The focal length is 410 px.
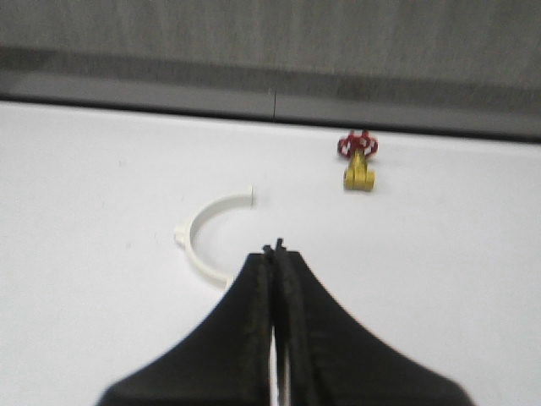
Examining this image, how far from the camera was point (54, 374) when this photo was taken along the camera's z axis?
34.3 centimetres

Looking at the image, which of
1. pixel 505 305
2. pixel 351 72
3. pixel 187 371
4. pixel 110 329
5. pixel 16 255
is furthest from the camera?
pixel 351 72

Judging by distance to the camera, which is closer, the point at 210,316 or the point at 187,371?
the point at 187,371

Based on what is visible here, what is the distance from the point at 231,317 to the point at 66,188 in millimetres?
482

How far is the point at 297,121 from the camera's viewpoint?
625 millimetres

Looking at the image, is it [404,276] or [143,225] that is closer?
[404,276]

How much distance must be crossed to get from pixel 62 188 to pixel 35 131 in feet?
0.46

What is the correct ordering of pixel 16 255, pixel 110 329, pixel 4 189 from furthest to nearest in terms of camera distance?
pixel 4 189, pixel 16 255, pixel 110 329

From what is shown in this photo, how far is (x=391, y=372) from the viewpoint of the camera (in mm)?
65

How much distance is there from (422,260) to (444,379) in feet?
1.32

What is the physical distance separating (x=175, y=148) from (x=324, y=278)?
0.28m

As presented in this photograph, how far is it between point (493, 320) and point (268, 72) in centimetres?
39.8

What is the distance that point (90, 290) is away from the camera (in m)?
0.40

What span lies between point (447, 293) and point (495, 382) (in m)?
0.09

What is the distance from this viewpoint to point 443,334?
0.38 m

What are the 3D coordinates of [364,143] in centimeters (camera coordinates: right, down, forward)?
(11.9, -5.2, 52.9)

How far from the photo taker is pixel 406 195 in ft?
1.67

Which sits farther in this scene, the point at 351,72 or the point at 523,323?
the point at 351,72

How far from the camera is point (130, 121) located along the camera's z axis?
2.011ft

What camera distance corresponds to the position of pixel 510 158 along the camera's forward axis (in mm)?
571

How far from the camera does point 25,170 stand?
0.53m

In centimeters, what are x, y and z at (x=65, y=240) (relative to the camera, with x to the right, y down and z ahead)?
(-21.9, 6.0, 44.5)

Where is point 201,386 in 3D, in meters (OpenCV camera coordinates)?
(-0.010, 0.029, 0.060)
